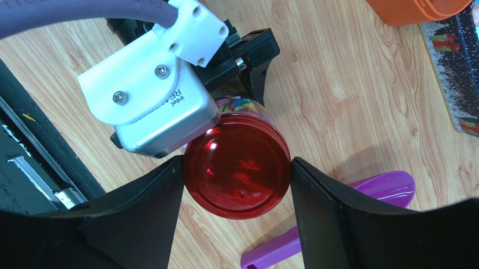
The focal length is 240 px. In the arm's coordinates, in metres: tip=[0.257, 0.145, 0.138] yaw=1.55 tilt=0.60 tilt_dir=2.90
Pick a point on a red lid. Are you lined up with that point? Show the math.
Red lid: at (237, 160)
Spot straight below the gripper: (235, 161)
Offset right in the picture ~ -0.001 m
Offset up in the picture ~ 0.008 m
Picture right, in the arm's axes = (cos(yaw), sin(yaw)) = (cos(1.55), sin(1.55)) = (0.021, 1.000)
Picture up, in the arm's axes = (-sin(yaw), cos(yaw)) = (-1.000, 0.021)
Move = offset right * picture right + offset up * picture up = -0.001 * (0.021, 1.000) + 0.008 * (-1.000, 0.021) = (-0.008, -0.001) m
Target = tip + move = (0.257, 0.145) + (-0.008, -0.001) = (0.249, 0.144) m
Distance to move = sqrt((-0.008)**2 + (-0.001)**2) = 0.008 m
Lined up (within 0.02 m)? 0.008 < 0.02, so yes
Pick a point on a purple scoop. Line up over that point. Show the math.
Purple scoop: at (390, 187)
Spot straight below the gripper: (235, 161)
Offset right in the picture ~ 0.177 m
Offset up in the picture ~ -0.073 m
Picture right, in the arm's axes = (cos(yaw), sin(yaw)) = (cos(1.55), sin(1.55)) = (0.021, 1.000)
Picture up, in the arm's axes = (-sin(yaw), cos(yaw)) = (-1.000, 0.021)
Move = offset right * picture right + offset up * picture up = 0.177 * (0.021, 1.000) + (-0.073) * (-1.000, 0.021) = (0.077, 0.175) m
Target = tip + move = (0.257, 0.145) + (0.077, 0.175) = (0.334, 0.320) m
Distance to move = sqrt(0.077**2 + 0.175**2) = 0.191 m
Lined up before the move (within 0.02 m)? 0.191 >= 0.02, so no
